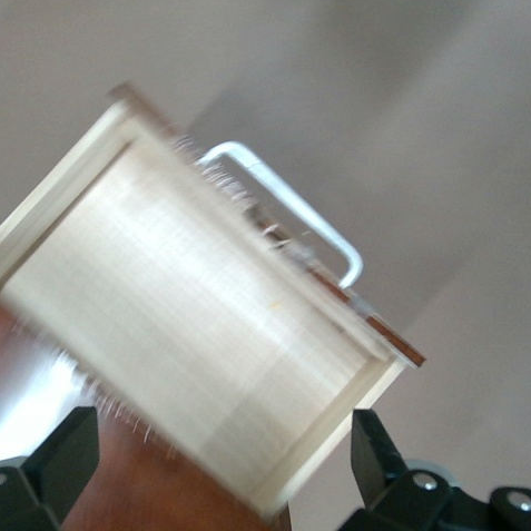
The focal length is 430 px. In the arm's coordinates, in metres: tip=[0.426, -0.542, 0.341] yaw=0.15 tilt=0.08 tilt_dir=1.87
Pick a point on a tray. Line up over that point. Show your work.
Tray: at (182, 331)
Spot straight below the gripper: (244, 335)
Error right in the picture ≈ -0.058 m
Error up in the picture ≈ 0.006 m
Picture right, in the arm's axes = (cos(yaw), sin(yaw)) = (cos(0.15), sin(0.15)) = (0.989, 0.149)
Picture up, in the arm's axes = (-sin(yaw), cos(yaw)) = (-0.149, 0.989)
Move = error right * picture right + error up * picture up = -0.058 * (0.989, 0.149) + 0.006 * (-0.149, 0.989) = (-0.058, -0.003) m
Target = tip + move = (0.426, -0.542) + (-0.058, -0.003) = (0.368, -0.545) m
Distance to move = sqrt((-0.058)^2 + (-0.003)^2) = 0.058 m
Lined up already (within 0.02 m)? 0.058 >= 0.02, so no
